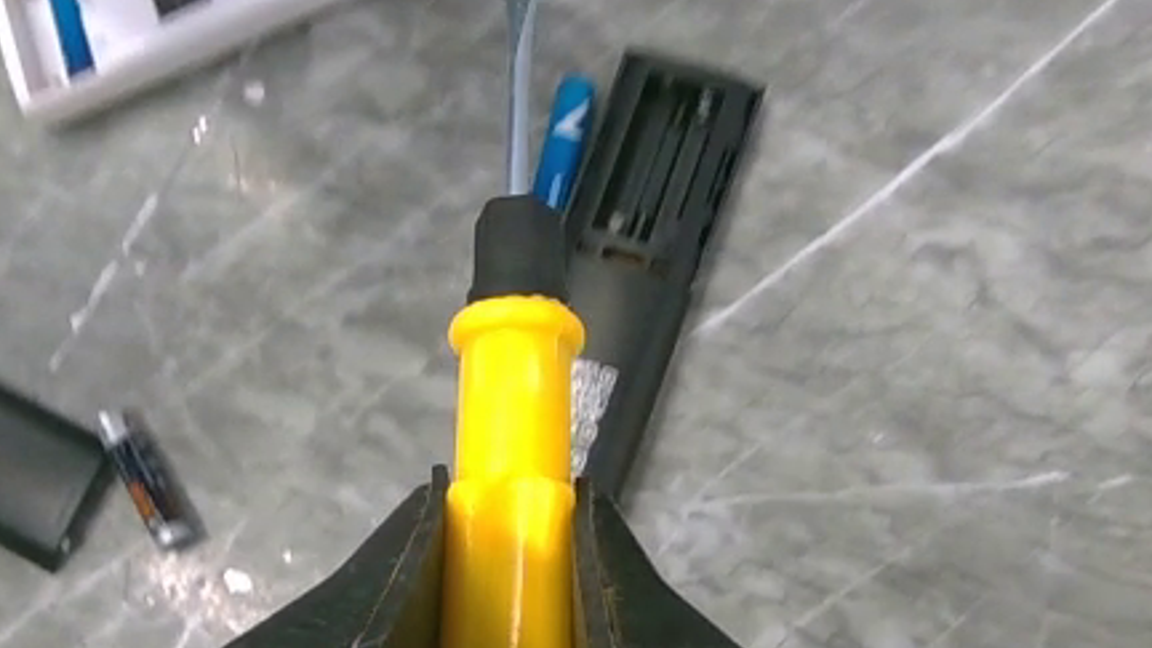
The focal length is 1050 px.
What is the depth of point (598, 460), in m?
0.260
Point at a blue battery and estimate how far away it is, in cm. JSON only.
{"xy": [577, 94], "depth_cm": 28.5}
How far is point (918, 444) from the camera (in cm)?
26.4
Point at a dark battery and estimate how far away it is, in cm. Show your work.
Position in the image: (158, 494)
Endpoints: (111, 411), (183, 545)
Span in the image = √((183 - 111)² + (545 - 411)²) = 152 px
Physical span ≈ 4.2 cm
Depth = focal length × physical span / span in the image = 1050 × 4.2 / 152 = 29.0 cm
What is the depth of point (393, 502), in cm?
28.2
